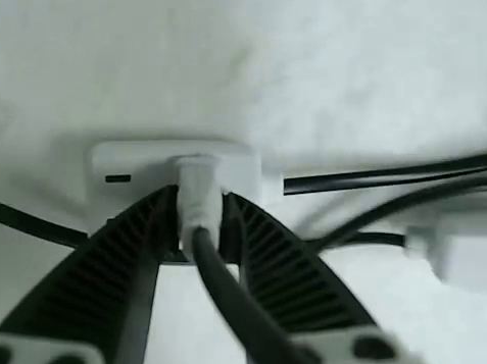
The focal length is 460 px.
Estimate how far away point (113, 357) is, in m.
0.077
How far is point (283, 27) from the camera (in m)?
0.152
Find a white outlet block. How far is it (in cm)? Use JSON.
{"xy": [132, 163], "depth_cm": 15.3}
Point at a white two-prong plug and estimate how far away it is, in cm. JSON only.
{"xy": [197, 194], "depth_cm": 13.1}
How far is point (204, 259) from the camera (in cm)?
10.2
